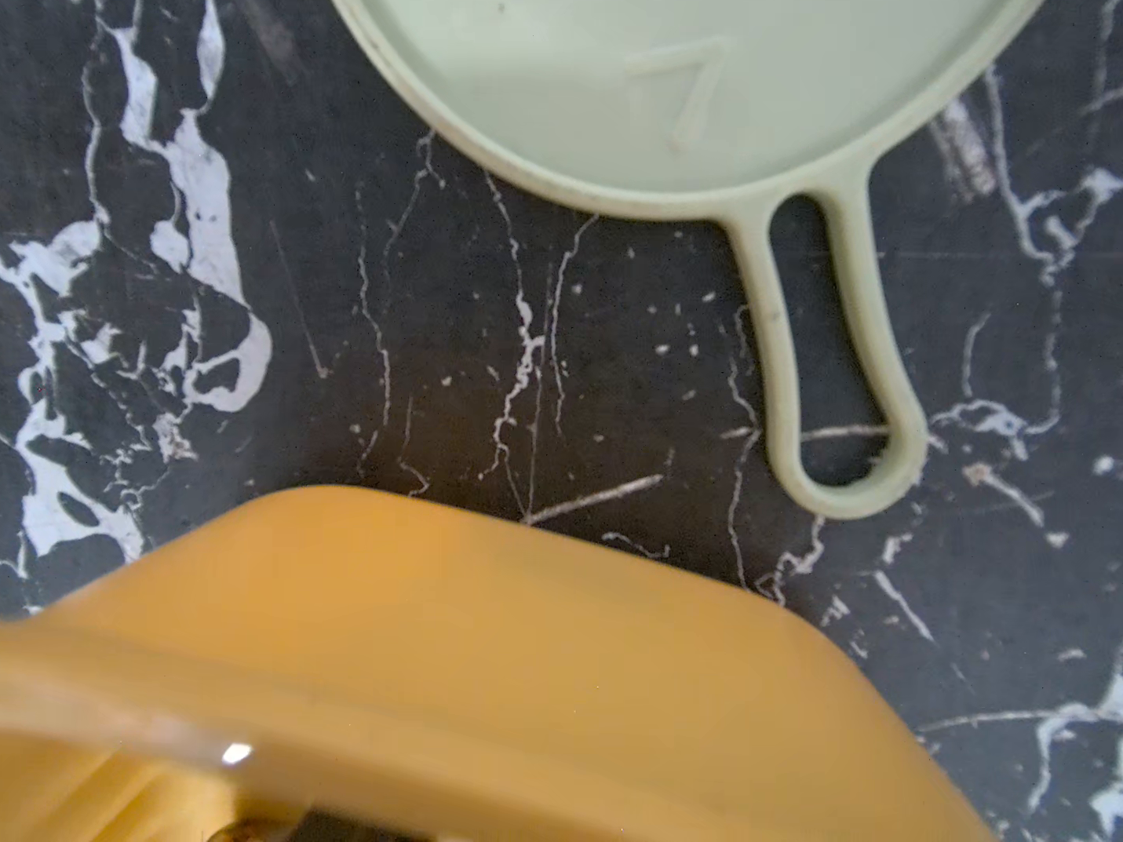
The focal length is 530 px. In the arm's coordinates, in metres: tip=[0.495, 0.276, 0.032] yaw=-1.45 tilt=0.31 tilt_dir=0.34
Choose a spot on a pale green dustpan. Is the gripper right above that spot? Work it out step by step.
Pale green dustpan: at (634, 23)
Spot straight below the gripper: (559, 629)
Gap right in the image ~ 0.011 m
Gap up in the image ~ 0.101 m
Image right, in the arm's axes = (cos(yaw), sin(yaw)) = (cos(-1.45), sin(-1.45)) = (0.121, -0.993)
Image up, in the arm's axes = (-sin(yaw), cos(yaw)) = (0.993, 0.121)
Move = gap right * image right + gap up * image up = 0.011 * (0.121, -0.993) + 0.101 * (0.993, 0.121) = (0.102, 0.001) m
New position = tip + move = (0.495, 0.276) + (0.102, 0.001) = (0.597, 0.277) m
Distance to move = sqrt(0.102**2 + 0.001**2) = 0.102 m
Lined up (within 0.02 m)? 0.102 >= 0.02, so no
